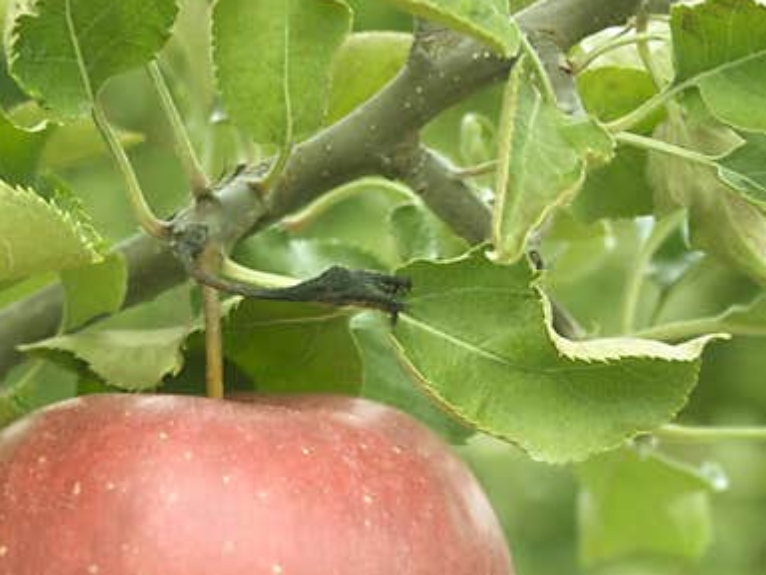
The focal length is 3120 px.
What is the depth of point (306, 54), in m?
0.387
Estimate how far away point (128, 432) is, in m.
0.390
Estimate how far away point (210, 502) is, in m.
0.383
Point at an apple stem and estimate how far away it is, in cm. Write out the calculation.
Pixel: (214, 332)
Endpoints: (210, 250), (218, 398)
Span in pixels = sqrt((218 - 210)^2 + (398 - 250)^2) = 148 px
True span ≈ 1.9 cm
Distance from the camera = focal length * true span / span in pixels = 3120 * 1.9 / 148 = 40.1 cm
